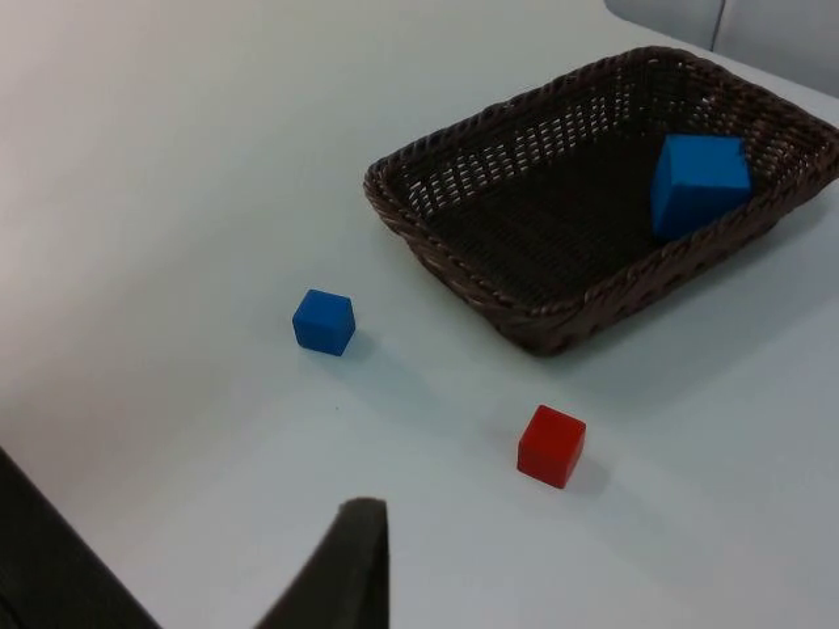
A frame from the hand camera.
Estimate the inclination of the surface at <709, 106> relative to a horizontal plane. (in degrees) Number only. 67
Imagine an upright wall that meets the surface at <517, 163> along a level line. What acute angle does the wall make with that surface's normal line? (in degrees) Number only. 73
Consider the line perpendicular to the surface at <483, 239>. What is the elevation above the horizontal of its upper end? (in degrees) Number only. 89
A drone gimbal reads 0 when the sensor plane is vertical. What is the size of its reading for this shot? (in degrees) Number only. 47
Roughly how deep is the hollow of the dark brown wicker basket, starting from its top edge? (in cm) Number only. 5.4
